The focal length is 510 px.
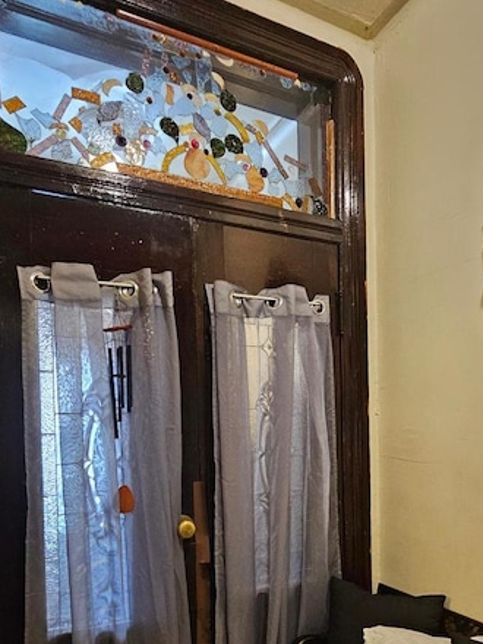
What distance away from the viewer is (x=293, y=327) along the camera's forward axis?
73.8 inches

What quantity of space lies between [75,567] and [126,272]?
904 mm

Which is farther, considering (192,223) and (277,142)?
(277,142)

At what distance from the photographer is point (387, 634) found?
146cm

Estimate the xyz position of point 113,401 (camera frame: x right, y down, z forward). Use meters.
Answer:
(-0.38, 0.26, 1.57)

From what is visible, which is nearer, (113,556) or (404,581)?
(113,556)

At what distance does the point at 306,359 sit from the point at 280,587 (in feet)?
2.72

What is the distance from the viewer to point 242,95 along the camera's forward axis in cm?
219

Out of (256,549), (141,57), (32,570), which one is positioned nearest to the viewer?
(32,570)

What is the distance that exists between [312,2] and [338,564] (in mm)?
2147

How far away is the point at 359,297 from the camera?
2.12 m

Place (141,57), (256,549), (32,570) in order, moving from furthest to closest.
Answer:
(141,57)
(256,549)
(32,570)

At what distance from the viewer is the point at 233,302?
1.80m

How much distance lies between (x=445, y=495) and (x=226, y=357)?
91 cm

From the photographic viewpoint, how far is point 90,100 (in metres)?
1.89

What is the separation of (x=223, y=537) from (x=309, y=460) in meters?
0.43

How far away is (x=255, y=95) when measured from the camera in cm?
222

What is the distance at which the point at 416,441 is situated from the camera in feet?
5.99

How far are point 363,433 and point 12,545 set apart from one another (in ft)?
4.27

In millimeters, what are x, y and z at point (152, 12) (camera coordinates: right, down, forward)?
(-273, -980, 2002)

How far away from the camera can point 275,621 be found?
1.59m

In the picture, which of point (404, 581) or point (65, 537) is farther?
point (404, 581)

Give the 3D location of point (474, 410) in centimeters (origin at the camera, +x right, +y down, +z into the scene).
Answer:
(78, 30, 160)
